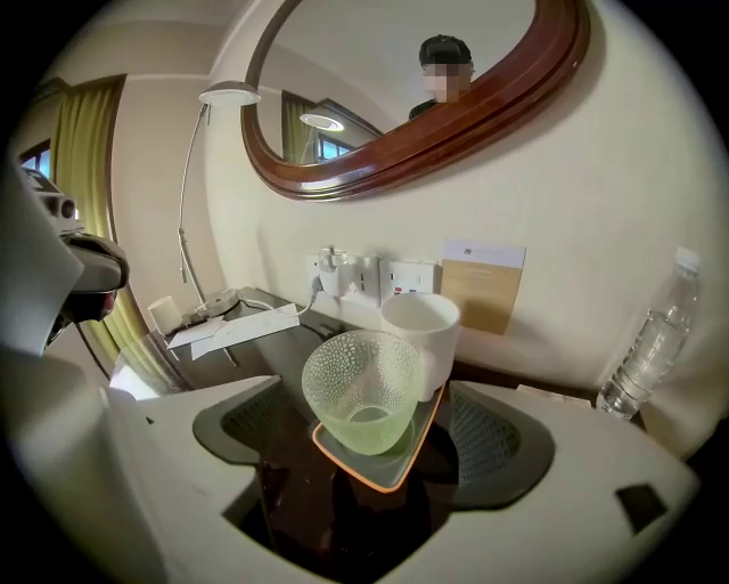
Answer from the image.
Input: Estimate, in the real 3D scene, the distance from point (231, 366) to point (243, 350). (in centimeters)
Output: 4.3
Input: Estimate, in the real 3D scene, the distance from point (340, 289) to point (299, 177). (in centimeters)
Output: 22.3
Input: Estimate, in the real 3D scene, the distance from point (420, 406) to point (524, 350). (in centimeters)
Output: 16.7
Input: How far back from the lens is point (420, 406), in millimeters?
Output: 164
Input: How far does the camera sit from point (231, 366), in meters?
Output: 0.247
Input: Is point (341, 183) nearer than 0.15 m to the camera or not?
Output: No.
